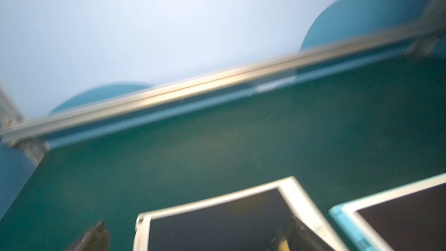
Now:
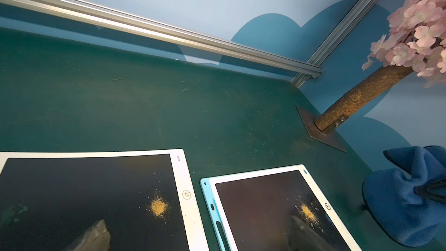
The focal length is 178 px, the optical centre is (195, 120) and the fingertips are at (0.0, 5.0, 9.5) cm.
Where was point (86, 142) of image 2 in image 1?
[198, 192]
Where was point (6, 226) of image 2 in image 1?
out of view
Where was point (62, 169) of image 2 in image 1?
[188, 221]
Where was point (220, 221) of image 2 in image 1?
out of view
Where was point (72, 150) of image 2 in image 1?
[191, 202]
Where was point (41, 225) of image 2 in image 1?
out of view
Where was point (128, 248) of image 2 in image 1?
out of view
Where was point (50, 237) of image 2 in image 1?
out of view
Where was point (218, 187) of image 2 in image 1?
[363, 214]
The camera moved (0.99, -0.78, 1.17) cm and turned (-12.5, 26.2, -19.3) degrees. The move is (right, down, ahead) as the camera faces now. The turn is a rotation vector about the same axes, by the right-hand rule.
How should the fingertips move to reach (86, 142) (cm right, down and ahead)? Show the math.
In image 1: (198, 192)
Lens distortion: small, but non-square pixels can throw off triangulation
Estimated depth ≈ 25.5 cm
Right of the camera ≈ -15.8 cm
Down from the camera ≈ 2.9 cm
From the fingertips = (right, down, depth) - fingertips = (-15.8, 2.9, 25.5) - (0.0, 5.0, 9.5) = (-15.8, -2.1, 16.0) cm
If I closed now, would that point be between the fingertips? no
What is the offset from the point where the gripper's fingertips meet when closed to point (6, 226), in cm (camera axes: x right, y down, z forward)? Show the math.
In image 1: out of view, so can't triangulate
Estimated depth ≈ 17.4 cm
Right of the camera ≈ -18.8 cm
Down from the camera ≈ 9.7 cm
From the fingertips = (right, down, depth) - fingertips = (-18.8, 9.7, 17.4) - (0.0, 5.0, 9.5) = (-18.8, 4.7, 7.9) cm
If I closed now, would that point be between the fingertips? no
